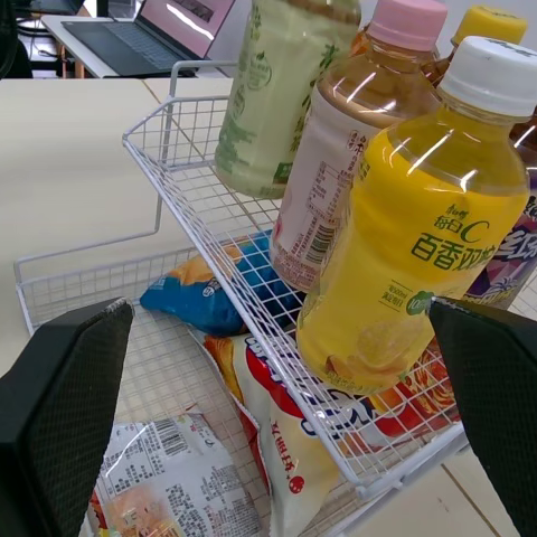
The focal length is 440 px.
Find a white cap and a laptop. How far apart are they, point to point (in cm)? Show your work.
White cap: pixel (498, 77), depth ≈ 13.4 cm
Laptop: pixel (170, 33), depth ≈ 102.3 cm
Offset across the image ≈ 56.7 cm
Depth offset = 102.3 - 13.4 = 88.9 cm
Straight-line distance = √(offset across the image² + depth offset²) = √(56.7² + 88.9²) = 105.4 cm
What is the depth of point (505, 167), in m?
0.14
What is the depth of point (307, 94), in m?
0.24
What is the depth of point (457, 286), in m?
0.17
